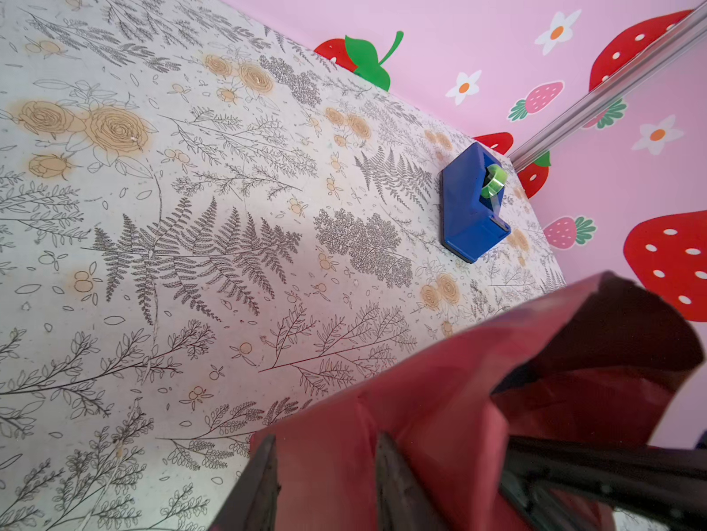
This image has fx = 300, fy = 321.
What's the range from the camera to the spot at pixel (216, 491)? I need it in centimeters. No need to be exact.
17 centimeters
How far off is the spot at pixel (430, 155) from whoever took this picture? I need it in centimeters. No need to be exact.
52 centimeters
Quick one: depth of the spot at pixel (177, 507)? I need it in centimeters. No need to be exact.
15 centimeters
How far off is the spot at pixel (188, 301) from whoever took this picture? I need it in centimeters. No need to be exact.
20 centimeters
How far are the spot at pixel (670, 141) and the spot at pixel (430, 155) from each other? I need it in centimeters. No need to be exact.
44 centimeters
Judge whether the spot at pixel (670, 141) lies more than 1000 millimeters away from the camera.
No
